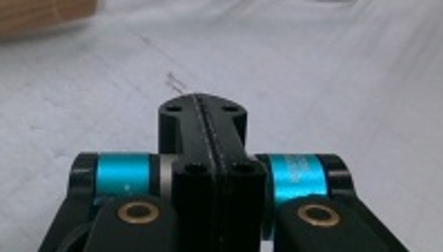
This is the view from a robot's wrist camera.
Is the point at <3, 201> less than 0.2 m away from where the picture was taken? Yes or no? Yes
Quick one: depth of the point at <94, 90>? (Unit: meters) ~0.150 m
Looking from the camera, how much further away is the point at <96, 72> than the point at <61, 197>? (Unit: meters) ~0.028 m
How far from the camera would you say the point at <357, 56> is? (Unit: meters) ~0.209 m
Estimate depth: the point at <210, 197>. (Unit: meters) ~0.068 m
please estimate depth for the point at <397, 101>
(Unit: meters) ~0.201 m
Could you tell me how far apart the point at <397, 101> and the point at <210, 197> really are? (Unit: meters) ~0.151 m
